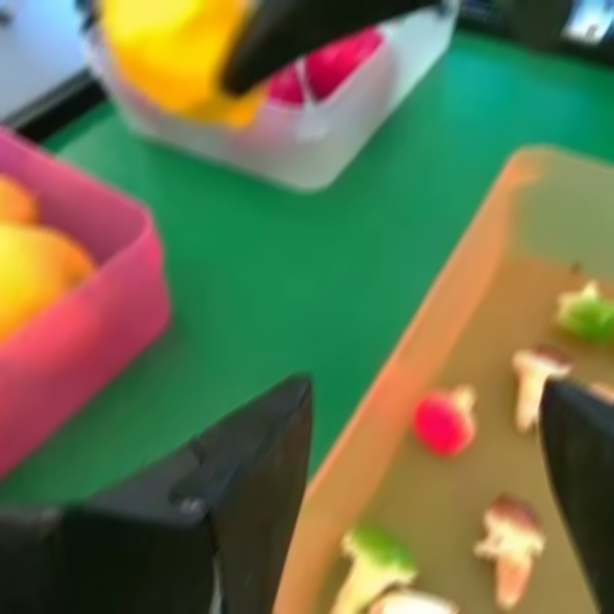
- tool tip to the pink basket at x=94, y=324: 0.191 m
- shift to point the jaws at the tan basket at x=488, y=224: Right by 0.049 m, up by 0.002 m
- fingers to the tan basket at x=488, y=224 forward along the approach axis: 0.178 m
